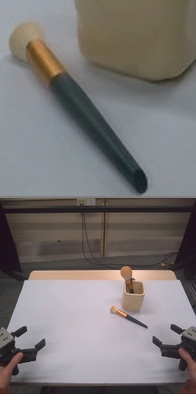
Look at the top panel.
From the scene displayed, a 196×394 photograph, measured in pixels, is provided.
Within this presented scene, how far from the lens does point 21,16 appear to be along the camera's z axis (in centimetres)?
38.3

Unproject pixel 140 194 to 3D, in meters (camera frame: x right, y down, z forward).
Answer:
(0.021, 0.048, 0.204)

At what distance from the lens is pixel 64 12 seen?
1.258 ft

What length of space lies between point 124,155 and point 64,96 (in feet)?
0.205

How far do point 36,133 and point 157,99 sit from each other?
0.082 m

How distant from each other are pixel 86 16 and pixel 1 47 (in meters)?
0.095

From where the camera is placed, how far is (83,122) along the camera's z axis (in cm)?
23.9

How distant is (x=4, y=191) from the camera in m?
0.207

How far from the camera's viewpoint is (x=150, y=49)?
26.1 centimetres

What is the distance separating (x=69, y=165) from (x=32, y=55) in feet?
0.330

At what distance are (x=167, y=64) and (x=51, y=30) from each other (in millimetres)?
128

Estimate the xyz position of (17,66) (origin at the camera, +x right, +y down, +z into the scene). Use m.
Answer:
(-0.062, -0.024, 0.307)

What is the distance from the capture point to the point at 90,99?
0.885ft

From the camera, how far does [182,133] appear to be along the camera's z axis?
24.0 cm

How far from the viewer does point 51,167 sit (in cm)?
22.1

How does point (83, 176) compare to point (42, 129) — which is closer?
point (83, 176)

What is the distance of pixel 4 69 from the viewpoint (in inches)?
11.99

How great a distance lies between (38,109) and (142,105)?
67mm

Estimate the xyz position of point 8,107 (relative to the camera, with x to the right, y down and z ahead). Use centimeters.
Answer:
(-6.0, 0.6, 26.6)
